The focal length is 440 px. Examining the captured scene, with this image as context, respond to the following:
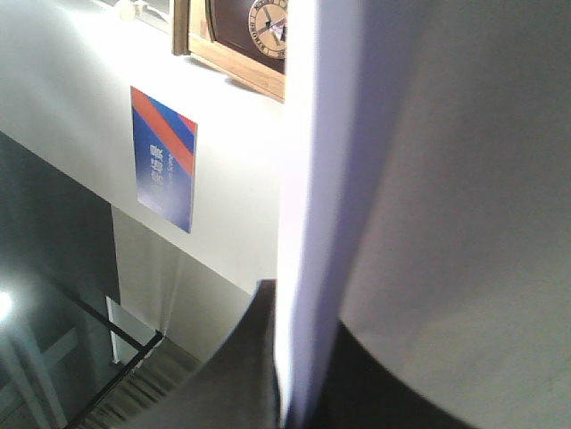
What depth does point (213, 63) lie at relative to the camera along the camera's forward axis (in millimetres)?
1315

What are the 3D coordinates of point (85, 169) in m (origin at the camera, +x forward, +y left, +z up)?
(2.042, 0.921, 0.143)

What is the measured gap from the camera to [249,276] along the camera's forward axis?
6.016 feet

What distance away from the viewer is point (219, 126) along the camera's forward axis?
56.95 inches

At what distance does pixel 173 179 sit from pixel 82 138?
50.1 cm

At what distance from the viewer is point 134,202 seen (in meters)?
1.98

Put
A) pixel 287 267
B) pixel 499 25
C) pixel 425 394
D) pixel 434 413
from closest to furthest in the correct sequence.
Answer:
pixel 434 413, pixel 287 267, pixel 499 25, pixel 425 394

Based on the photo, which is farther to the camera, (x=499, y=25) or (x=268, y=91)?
(x=268, y=91)

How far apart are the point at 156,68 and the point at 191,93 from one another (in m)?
0.15

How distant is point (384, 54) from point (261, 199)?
4.443 feet

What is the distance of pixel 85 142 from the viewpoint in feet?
6.28

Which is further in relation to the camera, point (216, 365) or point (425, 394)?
point (425, 394)

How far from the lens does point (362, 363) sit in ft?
0.27

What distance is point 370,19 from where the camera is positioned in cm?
15.9

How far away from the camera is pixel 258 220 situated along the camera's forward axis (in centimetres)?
160.5

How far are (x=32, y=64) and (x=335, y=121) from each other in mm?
2071

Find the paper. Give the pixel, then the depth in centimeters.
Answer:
(164, 161), 169.6 centimeters

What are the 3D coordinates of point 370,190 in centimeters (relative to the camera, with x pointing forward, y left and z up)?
(29.8, -5.7, 0.7)
